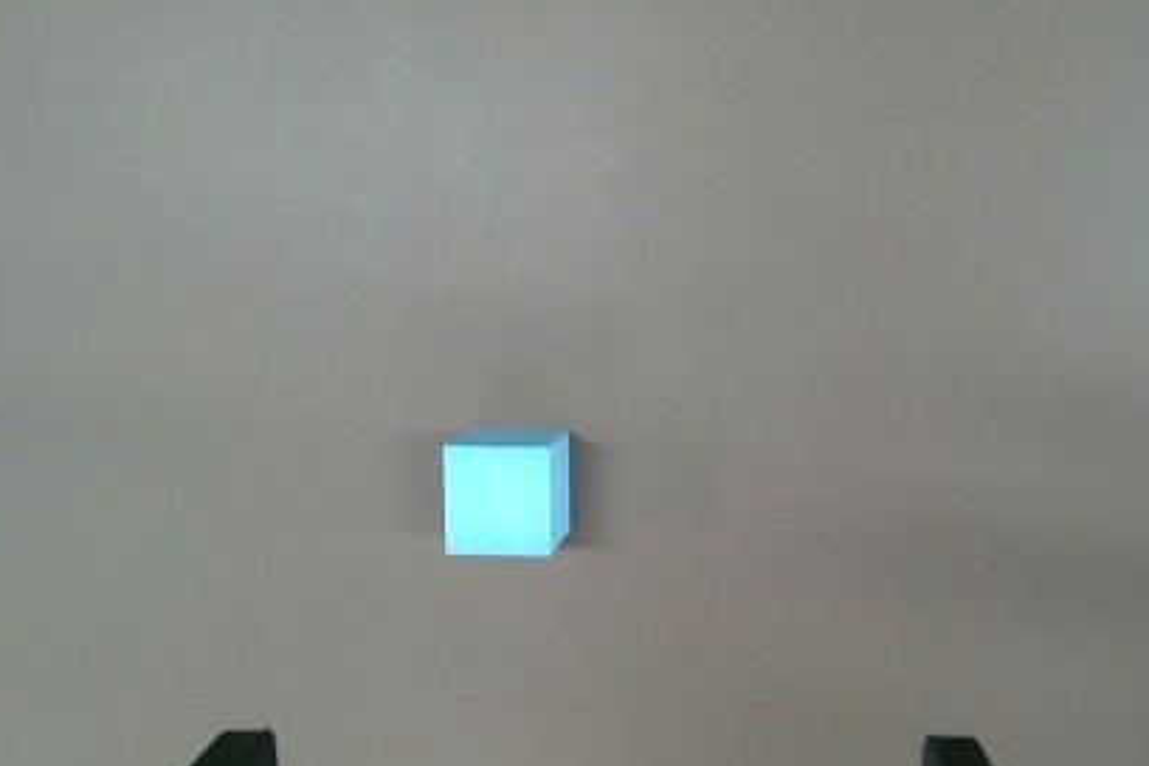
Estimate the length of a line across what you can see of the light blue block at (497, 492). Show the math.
Real span ~ 6.8 cm
Edge pixels: (446, 492), (570, 492)
Apparent span = 570 - 446 = 124 px
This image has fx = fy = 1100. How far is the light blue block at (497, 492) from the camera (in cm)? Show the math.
Distance from the camera = focal length * real span / apparent span = 1100 * 6.8 / 124 = 60.3 cm
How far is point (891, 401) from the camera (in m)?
0.632
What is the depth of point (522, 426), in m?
0.652
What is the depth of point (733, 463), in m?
0.644
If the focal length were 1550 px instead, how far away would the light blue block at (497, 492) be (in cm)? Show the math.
Distance from the camera = focal length * real span / apparent span = 1550 * 6.8 / 124 = 85.0 cm
